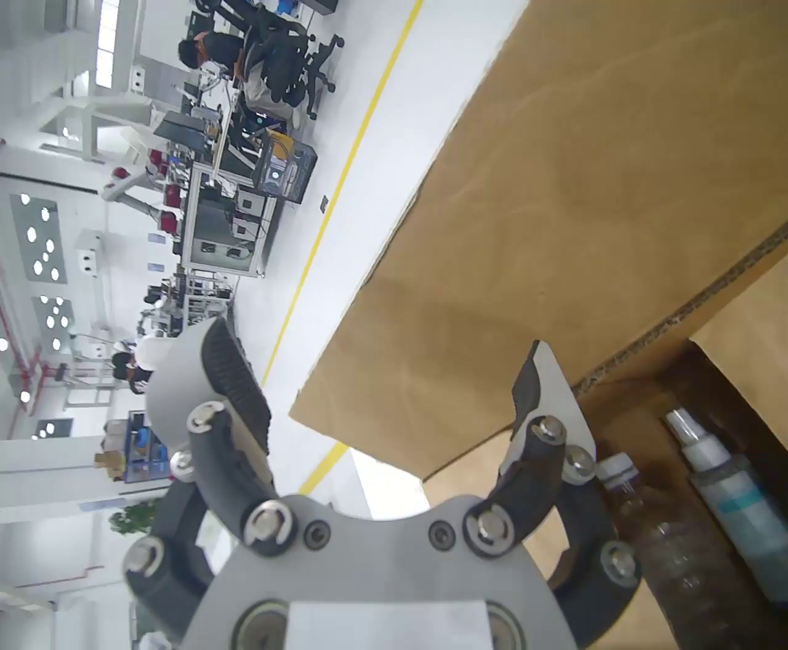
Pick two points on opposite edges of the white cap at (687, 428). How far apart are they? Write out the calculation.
Real span ≈ 2.6 cm
Endpoints: (674, 410), (696, 441)
Span in the image = sqrt((696 - 674)^2 + (441 - 410)^2) = 38 px
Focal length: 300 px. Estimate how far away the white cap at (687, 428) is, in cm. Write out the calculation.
Distance = focal length * real span / span in the image = 300 * 2.6 / 38 = 20.5 cm
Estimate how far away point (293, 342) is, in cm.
266.2
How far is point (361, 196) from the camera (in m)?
1.857
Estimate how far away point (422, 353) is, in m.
0.171
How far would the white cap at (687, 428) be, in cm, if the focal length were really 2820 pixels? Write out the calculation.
Distance = focal length * real span / span in the image = 2820 * 2.6 / 38 = 192.9 cm
